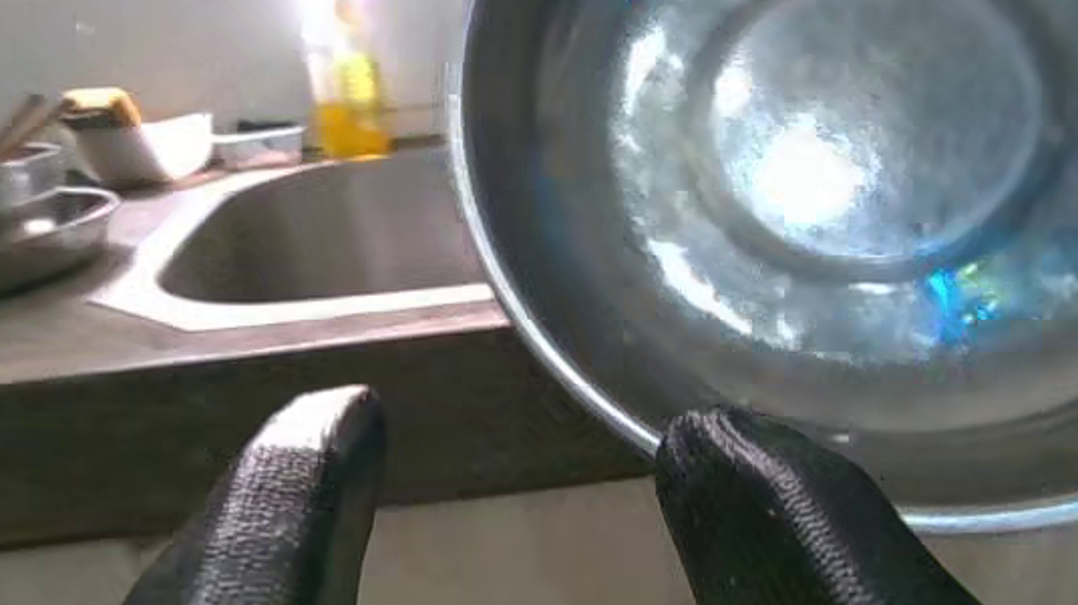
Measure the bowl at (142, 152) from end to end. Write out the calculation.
Actual span ≈ 12.0 cm
Edge pixels: (79, 161), (213, 144)
Span in pixels = √((213 − 79)² + (161 − 144)²) = 135 px
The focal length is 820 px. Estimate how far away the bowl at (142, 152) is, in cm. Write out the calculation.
Distance from the camera = focal length × actual span / span in pixels = 820 × 12.0 / 135 = 72.9 cm
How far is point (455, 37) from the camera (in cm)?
15.4
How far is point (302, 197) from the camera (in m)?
0.785
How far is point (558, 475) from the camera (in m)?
0.363
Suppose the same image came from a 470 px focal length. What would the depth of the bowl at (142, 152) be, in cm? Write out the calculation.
Distance from the camera = focal length × actual span / span in pixels = 470 × 12.0 / 135 = 41.8 cm
